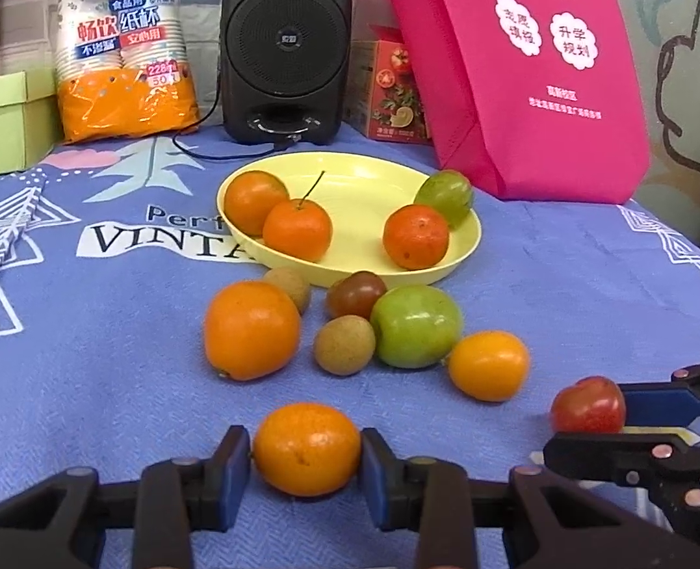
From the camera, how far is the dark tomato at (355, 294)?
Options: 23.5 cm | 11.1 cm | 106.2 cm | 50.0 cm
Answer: 23.5 cm
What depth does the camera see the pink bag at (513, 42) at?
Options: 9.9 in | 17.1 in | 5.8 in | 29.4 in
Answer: 17.1 in
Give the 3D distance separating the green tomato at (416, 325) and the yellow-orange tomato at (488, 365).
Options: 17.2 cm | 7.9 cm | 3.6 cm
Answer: 3.6 cm
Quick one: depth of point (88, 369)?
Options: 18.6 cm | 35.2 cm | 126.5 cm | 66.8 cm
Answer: 18.6 cm
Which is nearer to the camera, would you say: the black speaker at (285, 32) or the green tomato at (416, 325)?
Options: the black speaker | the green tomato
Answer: the green tomato
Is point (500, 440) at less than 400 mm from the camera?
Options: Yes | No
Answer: Yes
